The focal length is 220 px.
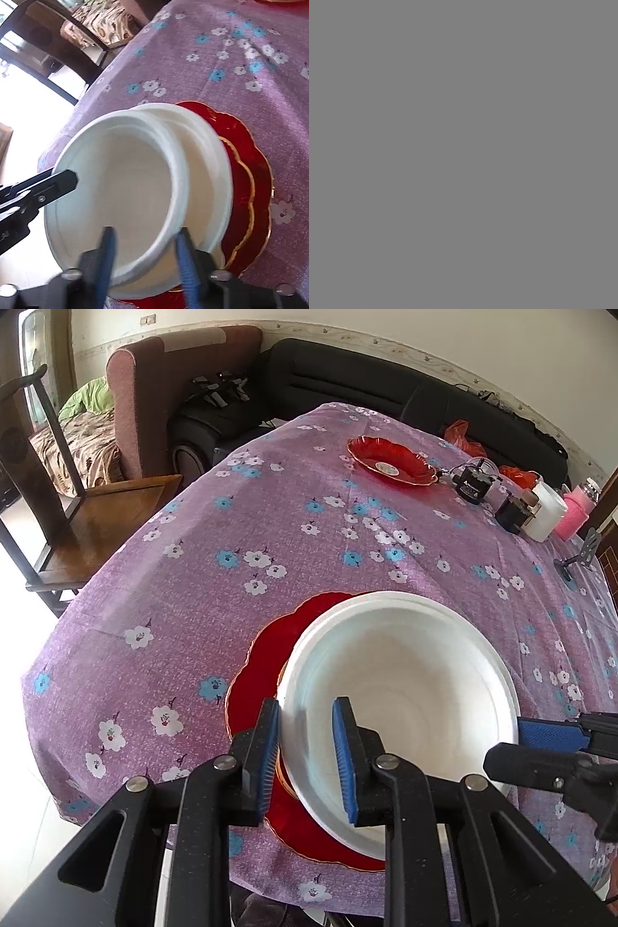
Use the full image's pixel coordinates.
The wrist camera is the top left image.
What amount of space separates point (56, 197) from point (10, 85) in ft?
13.44

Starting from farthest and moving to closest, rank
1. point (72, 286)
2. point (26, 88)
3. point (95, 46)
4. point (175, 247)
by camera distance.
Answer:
point (26, 88) → point (95, 46) → point (175, 247) → point (72, 286)

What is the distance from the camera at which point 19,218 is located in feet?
0.37

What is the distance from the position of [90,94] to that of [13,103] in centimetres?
339.3

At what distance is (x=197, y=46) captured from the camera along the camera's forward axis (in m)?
0.31

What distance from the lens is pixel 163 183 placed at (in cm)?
16.2

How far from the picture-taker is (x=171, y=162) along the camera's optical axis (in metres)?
0.12

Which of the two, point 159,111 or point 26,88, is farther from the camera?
point 26,88

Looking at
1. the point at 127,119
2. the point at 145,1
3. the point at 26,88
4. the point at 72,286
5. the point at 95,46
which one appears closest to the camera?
the point at 72,286

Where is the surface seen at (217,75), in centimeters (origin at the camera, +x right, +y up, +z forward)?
(8.3, 10.6, 27.0)

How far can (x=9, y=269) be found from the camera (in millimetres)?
1476

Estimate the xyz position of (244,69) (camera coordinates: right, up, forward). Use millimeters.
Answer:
(116, 111, 252)

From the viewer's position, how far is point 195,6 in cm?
35.3

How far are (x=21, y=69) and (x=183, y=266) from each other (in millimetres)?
933

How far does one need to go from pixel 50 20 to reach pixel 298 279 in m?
3.39

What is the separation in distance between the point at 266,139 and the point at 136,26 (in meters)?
1.56

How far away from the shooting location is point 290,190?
0.569 ft

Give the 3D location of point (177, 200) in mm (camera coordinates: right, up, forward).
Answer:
(12, -24, 113)

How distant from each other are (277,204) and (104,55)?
1109 mm

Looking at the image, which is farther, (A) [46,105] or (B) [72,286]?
(A) [46,105]

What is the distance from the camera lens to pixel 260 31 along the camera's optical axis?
10.23 inches

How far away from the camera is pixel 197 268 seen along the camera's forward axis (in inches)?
3.08

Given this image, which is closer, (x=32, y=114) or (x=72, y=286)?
(x=72, y=286)
